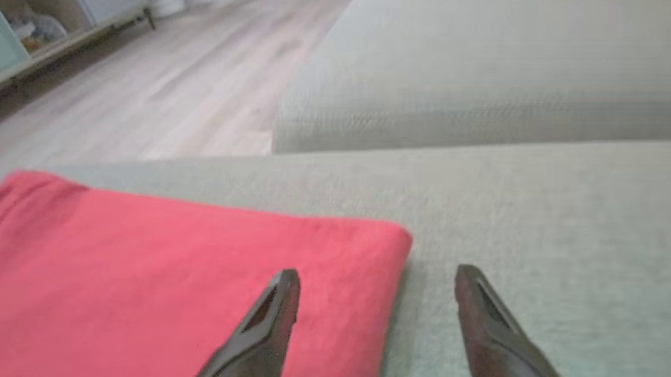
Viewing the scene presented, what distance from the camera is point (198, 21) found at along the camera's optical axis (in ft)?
8.942

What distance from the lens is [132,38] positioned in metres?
2.678

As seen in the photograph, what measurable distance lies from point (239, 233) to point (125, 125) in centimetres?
153.9

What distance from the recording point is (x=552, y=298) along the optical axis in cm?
13.6

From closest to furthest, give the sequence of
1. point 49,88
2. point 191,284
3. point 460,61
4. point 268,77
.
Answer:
point 191,284
point 460,61
point 268,77
point 49,88

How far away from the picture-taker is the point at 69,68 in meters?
2.362

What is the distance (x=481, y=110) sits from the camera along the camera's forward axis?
0.377m

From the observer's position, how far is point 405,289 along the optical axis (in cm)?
15.5

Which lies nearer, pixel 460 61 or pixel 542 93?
pixel 542 93

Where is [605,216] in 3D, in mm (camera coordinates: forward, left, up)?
(170, -127, -12)

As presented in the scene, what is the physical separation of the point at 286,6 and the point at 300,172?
2.581m

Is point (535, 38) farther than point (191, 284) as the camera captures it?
Yes

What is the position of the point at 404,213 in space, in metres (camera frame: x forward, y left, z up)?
(0.203, -0.037, -0.013)

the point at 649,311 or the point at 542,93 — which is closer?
the point at 649,311

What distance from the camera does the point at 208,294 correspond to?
0.439ft

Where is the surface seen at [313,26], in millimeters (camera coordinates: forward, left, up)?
(2081, 102, 803)

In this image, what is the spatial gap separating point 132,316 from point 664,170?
0.264 metres

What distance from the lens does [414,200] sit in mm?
213

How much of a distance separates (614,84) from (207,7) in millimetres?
3201

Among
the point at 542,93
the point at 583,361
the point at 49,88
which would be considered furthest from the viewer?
the point at 49,88

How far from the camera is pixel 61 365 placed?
119 mm

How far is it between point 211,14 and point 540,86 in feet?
9.349

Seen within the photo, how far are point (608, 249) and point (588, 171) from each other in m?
0.071
